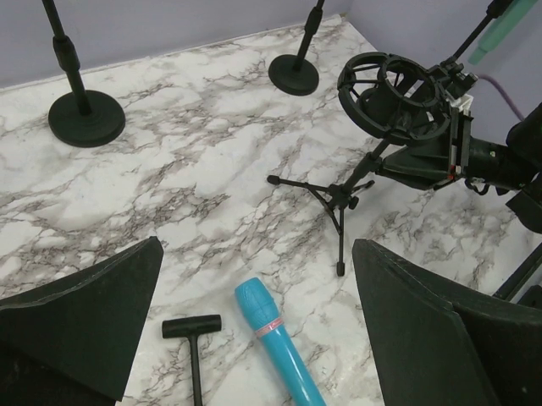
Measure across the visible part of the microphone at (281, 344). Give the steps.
Physical size ≈ 3.3 cm
Opposite edges: (267, 352), (291, 340)
Apparent size = √((291 − 267)² + (352 − 340)²) = 27 px
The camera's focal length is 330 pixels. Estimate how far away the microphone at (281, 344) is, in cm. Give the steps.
Depth = focal length × physical size ÷ apparent size = 330 × 3.3 ÷ 27 = 40.3 cm
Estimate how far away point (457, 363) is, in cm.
6.7
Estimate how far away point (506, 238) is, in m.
0.639
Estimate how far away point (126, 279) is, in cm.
11.5
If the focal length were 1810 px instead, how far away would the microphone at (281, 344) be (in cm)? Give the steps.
Depth = focal length × physical size ÷ apparent size = 1810 × 3.3 ÷ 27 = 221.2 cm
